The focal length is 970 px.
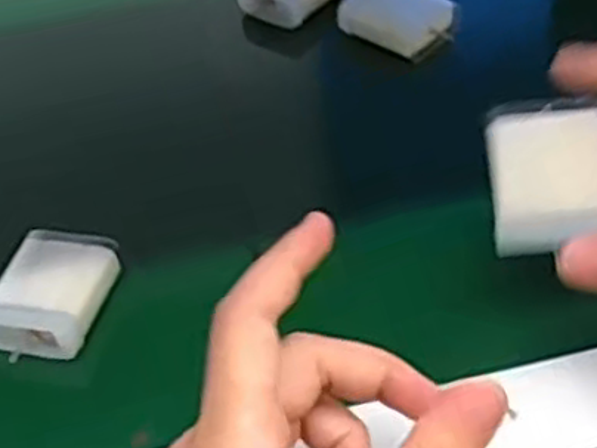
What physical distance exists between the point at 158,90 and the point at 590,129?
5.855ft

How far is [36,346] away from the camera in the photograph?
38.7 centimetres

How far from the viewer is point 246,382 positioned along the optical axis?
10.05 inches

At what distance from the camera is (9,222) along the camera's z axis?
6.759 feet

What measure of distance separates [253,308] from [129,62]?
72.06 inches

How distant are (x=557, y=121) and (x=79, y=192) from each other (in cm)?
187.4

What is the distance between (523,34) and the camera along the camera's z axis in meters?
1.30

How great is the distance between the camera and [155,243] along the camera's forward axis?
217.1cm

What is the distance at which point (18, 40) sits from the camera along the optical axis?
197.3cm

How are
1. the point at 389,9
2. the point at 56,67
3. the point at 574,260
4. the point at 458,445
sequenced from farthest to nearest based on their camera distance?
the point at 56,67
the point at 389,9
the point at 574,260
the point at 458,445

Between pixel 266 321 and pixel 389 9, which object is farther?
pixel 389 9

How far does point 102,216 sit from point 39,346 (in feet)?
5.87

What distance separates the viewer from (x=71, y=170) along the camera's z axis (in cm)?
210.8

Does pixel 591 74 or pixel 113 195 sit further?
pixel 113 195

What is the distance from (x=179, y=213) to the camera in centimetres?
217.0

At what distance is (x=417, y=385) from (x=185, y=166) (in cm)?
187.0

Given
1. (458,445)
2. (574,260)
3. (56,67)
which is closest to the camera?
(458,445)

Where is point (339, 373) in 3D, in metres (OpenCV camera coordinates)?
(0.012, 0.044, 0.290)

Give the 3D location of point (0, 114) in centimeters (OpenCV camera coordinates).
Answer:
(-61.9, -22.8, 204.0)

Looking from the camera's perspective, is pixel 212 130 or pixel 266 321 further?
pixel 212 130

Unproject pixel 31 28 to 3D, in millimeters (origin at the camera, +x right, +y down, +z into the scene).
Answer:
(-536, -393, 1967)

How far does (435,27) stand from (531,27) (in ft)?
2.72

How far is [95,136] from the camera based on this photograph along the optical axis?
82.41 inches
